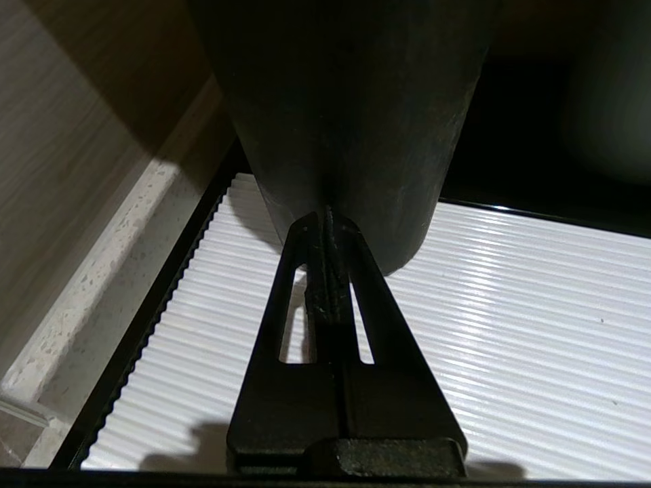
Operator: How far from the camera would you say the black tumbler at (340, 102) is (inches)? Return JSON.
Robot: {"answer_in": 3.4}
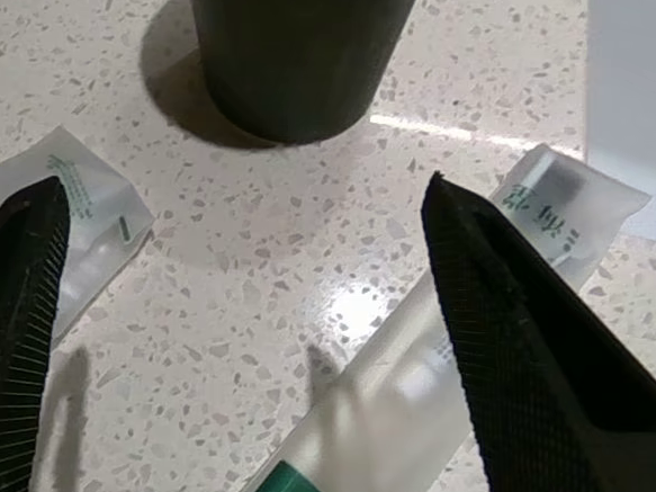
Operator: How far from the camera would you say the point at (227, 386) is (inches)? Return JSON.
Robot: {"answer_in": 8.2}
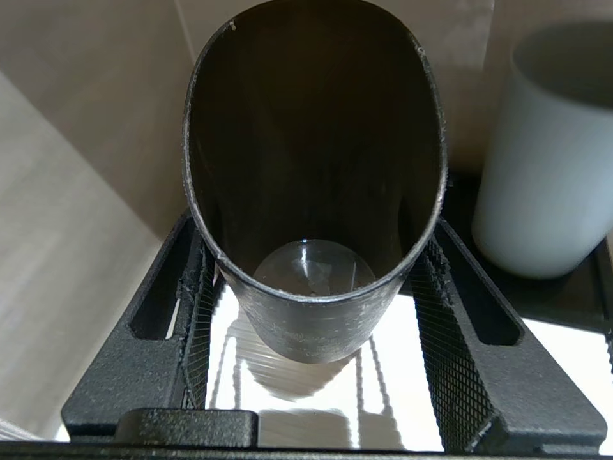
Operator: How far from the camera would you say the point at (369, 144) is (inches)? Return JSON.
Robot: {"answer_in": 3.9}
